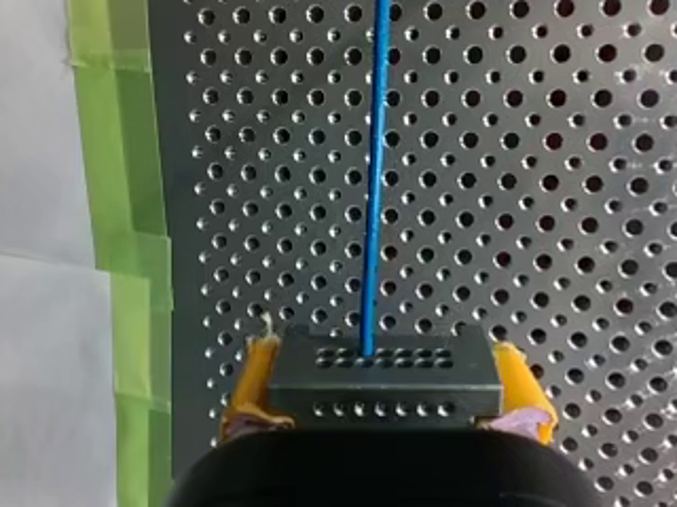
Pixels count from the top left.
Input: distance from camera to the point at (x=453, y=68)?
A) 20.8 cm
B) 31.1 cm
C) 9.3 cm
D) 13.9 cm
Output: B)
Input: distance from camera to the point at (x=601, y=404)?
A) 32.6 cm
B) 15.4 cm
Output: A)
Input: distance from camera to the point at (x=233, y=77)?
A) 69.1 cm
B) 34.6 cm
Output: B)
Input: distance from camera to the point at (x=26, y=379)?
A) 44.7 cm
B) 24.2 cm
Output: A)
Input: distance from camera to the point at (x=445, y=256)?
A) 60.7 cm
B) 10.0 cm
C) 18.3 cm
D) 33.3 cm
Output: D)
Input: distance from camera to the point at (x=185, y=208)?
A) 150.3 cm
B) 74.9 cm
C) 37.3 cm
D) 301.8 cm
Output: C)
